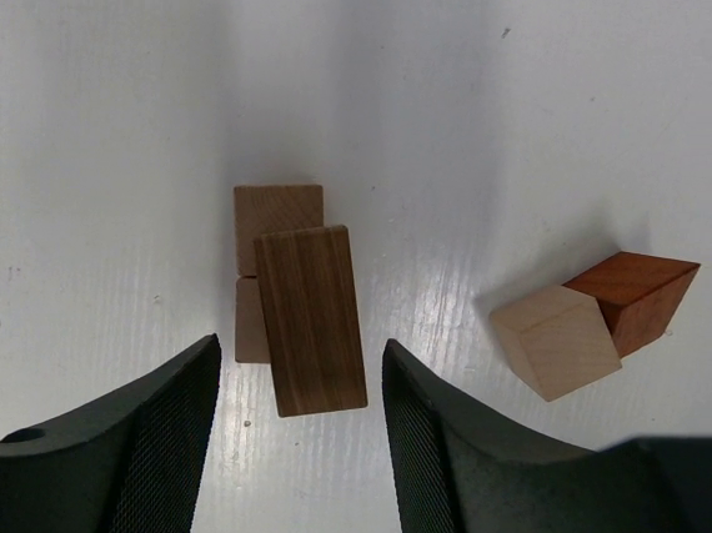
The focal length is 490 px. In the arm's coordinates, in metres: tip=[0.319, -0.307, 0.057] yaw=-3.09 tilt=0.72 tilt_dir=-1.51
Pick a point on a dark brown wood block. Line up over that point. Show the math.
Dark brown wood block: at (307, 287)
Going straight down, the gripper lands at: (299, 345)
Error right in the image ~ 0.003 m
Error up in the image ~ 0.019 m
Image right, in the arm's axes = (cos(yaw), sin(yaw)) = (cos(-3.09), sin(-3.09)) = (-0.999, -0.052)
Image up, in the arm's axes = (-sin(yaw), cos(yaw)) = (0.052, -0.999)
Move = error right * image right + error up * image up = 0.003 * (-0.999, -0.052) + 0.019 * (0.052, -0.999) = (-0.002, -0.019) m
Goal = tip + move = (0.319, -0.307) + (-0.002, -0.019) = (0.317, -0.326) m
Length of the move = sqrt((-0.002)**2 + (-0.019)**2) = 0.019 m
Lined up before the move (within 0.02 m)? 0.019 < 0.02, so yes
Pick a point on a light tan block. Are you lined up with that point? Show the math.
Light tan block: at (553, 337)
Going straight down, the gripper lands at: (299, 345)
Error right in the image ~ 0.089 m
Error up in the image ~ -0.002 m
Image right, in the arm's axes = (cos(yaw), sin(yaw)) = (cos(-3.09), sin(-3.09)) = (-0.999, -0.052)
Image up, in the arm's axes = (-sin(yaw), cos(yaw)) = (0.052, -0.999)
Move = error right * image right + error up * image up = 0.089 * (-0.999, -0.052) + (-0.002) * (0.052, -0.999) = (-0.089, -0.003) m
Goal = tip + move = (0.319, -0.307) + (-0.089, -0.003) = (0.230, -0.310) m
Length of the move = sqrt((-0.089)**2 + (-0.003)**2) = 0.089 m
Lined up (within 0.02 m)? 0.089 >= 0.02, so no
